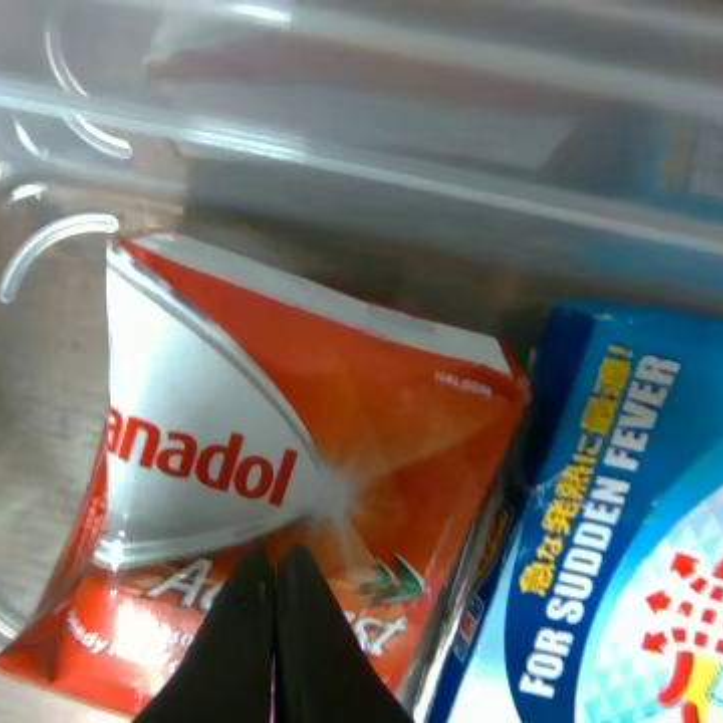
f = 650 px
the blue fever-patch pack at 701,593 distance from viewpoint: 10.7 centimetres
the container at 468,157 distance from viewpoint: 13.1 centimetres
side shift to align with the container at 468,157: right 3.9 centimetres
